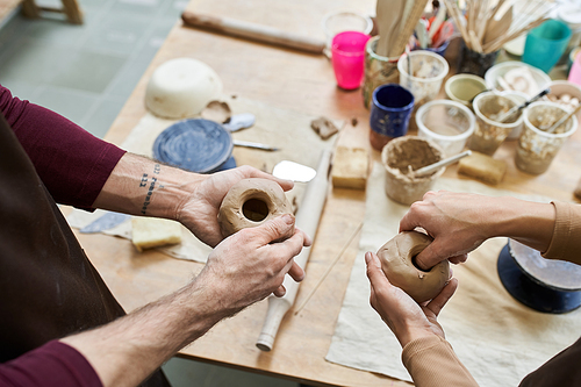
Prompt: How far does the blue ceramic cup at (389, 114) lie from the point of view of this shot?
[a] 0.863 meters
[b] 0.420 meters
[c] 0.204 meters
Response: a

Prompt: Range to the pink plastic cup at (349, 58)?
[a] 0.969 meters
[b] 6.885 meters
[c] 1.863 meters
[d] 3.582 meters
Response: a

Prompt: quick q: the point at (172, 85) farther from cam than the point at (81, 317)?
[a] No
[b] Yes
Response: b

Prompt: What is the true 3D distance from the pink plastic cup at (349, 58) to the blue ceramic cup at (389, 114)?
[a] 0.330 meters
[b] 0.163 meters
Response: b

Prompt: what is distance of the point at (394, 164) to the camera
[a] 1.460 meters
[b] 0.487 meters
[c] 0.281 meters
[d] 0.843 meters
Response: d

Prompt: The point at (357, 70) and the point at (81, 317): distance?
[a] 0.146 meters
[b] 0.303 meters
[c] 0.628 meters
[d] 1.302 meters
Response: c

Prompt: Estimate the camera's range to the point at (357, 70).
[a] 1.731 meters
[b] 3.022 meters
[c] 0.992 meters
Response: c

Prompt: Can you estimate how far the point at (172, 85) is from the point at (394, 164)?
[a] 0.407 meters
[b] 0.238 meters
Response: a

